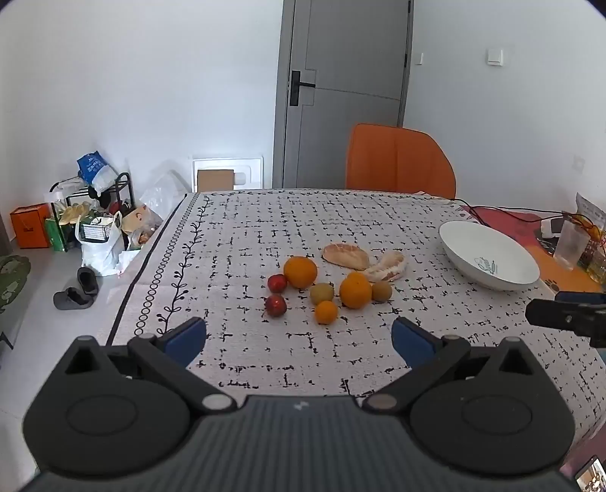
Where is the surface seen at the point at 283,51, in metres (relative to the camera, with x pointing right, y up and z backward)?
(-0.112, 1.225, -1.394)

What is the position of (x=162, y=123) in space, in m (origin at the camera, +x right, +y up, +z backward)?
(-0.886, 0.830, -1.506)

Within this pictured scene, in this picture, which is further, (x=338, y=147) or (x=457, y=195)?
(x=338, y=147)

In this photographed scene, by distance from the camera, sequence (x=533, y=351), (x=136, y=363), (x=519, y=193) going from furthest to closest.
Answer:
(x=519, y=193)
(x=533, y=351)
(x=136, y=363)

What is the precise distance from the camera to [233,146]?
1.682 metres

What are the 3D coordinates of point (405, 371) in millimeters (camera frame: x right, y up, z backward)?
(101, -115, -244)

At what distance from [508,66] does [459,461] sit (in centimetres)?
140.8

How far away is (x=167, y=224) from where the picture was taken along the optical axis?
0.467m

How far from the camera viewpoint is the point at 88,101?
1.277 metres

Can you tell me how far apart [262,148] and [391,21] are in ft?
4.210

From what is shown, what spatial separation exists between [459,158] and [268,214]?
1205 mm

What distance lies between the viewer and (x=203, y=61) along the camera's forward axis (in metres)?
1.357

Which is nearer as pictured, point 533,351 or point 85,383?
point 85,383

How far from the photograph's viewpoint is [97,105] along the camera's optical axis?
1.316 m

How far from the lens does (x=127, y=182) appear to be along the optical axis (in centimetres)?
159.0

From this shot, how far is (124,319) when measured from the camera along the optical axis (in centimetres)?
26.6

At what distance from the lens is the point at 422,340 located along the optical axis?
0.101 m

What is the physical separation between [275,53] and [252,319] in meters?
1.708

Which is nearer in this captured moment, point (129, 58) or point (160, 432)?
point (160, 432)

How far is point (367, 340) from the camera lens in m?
0.279

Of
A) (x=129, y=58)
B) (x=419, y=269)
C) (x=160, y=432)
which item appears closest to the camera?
(x=160, y=432)

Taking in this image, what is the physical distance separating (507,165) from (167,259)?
49.66 inches

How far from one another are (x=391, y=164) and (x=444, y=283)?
67.8cm
